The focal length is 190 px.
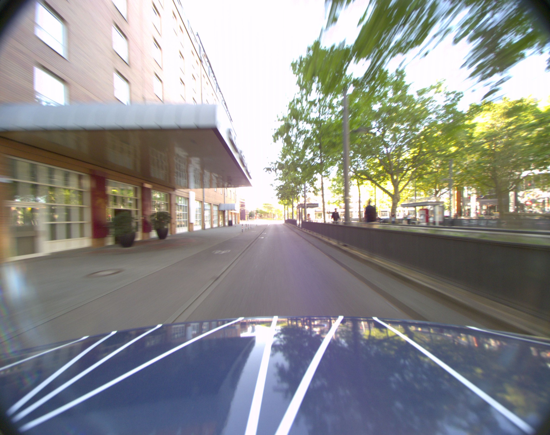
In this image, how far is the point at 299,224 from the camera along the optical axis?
21201 mm

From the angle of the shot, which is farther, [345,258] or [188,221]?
[188,221]

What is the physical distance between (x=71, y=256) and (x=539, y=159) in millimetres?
38090

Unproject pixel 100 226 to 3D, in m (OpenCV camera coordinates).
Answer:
(-9.22, 0.38, 10.16)

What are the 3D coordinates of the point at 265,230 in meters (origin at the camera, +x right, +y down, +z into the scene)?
(-1.47, 1.49, 26.98)

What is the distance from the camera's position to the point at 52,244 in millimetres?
8169

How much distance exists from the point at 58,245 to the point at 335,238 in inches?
476

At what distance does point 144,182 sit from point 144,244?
4618 mm

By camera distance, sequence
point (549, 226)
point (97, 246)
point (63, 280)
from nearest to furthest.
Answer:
1. point (63, 280)
2. point (97, 246)
3. point (549, 226)

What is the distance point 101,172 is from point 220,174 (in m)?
6.19

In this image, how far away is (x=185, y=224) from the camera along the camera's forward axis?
20.8 meters

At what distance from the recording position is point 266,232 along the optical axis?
23.6m

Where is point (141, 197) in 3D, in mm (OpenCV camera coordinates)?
(-9487, -1557, 13570)

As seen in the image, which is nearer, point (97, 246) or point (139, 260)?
point (139, 260)

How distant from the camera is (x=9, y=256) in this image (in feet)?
22.2

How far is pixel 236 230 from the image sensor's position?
25288mm

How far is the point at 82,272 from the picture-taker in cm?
614

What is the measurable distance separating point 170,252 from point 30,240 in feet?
16.2

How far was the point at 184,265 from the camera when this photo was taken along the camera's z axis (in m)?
7.07

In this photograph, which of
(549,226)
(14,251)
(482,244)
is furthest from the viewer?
(549,226)

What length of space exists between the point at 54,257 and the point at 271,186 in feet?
69.2

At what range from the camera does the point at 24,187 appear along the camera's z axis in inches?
286

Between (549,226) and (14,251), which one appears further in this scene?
(549,226)
